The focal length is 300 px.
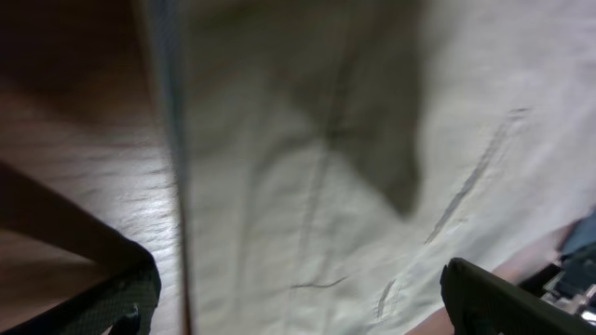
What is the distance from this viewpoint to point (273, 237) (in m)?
0.102

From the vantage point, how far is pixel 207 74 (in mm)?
66

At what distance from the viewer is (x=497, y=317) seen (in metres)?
0.069

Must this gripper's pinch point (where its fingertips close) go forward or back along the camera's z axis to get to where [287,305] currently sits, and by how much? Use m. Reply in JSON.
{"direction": "forward", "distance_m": 0.030}

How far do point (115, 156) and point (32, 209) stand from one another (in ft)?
0.069

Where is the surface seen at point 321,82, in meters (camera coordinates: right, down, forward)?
(0.005, -0.022, 0.077)

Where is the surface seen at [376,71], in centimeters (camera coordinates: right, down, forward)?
(2.1, -2.6, 8.1)

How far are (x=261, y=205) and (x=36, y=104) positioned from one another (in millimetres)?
58

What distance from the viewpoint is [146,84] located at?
0.070 metres

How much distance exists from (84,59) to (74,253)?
5.0 centimetres

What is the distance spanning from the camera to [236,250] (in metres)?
0.099

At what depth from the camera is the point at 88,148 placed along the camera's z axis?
0.070 metres

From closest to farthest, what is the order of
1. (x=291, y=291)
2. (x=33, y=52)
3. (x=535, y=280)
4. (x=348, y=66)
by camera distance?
(x=33, y=52) → (x=348, y=66) → (x=291, y=291) → (x=535, y=280)

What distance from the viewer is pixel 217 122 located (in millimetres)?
74

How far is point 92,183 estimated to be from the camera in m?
0.073

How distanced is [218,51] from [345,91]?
34 millimetres

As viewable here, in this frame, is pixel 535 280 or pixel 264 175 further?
pixel 535 280

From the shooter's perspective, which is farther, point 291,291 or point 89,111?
point 291,291

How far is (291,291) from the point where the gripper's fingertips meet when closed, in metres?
0.030

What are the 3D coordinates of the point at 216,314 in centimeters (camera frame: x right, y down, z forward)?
(-3.1, 5.4, 11.1)

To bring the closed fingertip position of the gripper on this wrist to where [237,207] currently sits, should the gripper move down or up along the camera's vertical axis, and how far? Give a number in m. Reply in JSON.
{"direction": "up", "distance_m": 0.022}

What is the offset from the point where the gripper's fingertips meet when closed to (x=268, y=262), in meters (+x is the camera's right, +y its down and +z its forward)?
(-0.010, 0.000, 0.012)

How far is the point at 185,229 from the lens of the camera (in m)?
0.091

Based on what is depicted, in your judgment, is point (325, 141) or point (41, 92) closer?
point (41, 92)

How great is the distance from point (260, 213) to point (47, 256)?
0.181ft

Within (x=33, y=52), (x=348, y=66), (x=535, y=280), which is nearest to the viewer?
(x=33, y=52)

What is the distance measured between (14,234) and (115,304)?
0.091 ft
